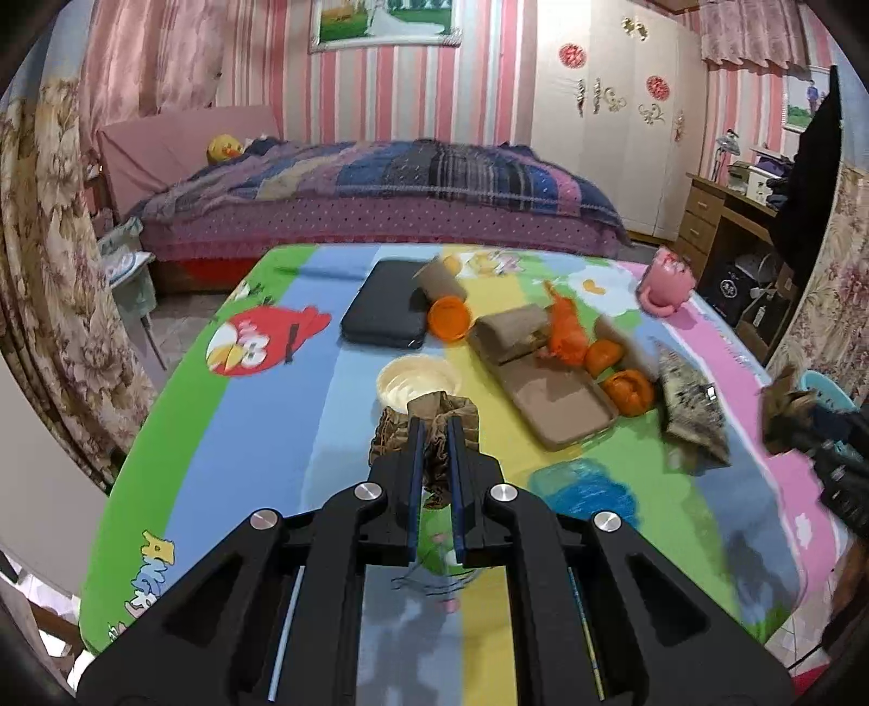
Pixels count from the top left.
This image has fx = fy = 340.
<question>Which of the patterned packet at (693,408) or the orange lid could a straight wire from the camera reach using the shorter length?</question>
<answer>The patterned packet.</answer>
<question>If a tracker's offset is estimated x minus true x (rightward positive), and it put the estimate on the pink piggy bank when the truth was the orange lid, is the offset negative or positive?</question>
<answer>Positive.</answer>
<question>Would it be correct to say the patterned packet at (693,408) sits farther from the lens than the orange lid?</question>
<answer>No.</answer>
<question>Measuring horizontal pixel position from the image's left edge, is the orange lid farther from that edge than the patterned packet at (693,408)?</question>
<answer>No.</answer>
